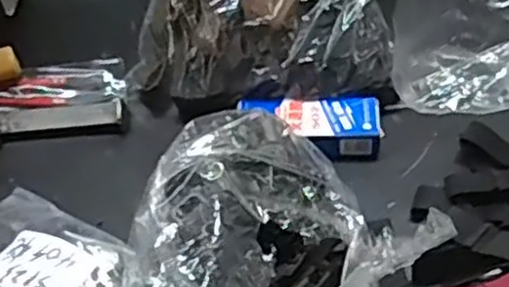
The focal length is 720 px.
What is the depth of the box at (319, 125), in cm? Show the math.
Endpoints: (237, 107), (380, 107)
Physical span ~ 10.6 cm
Span in the image = 380 - 237 = 143 px
Depth = focal length * physical span / span in the image = 720 * 10.6 / 143 = 53.4 cm
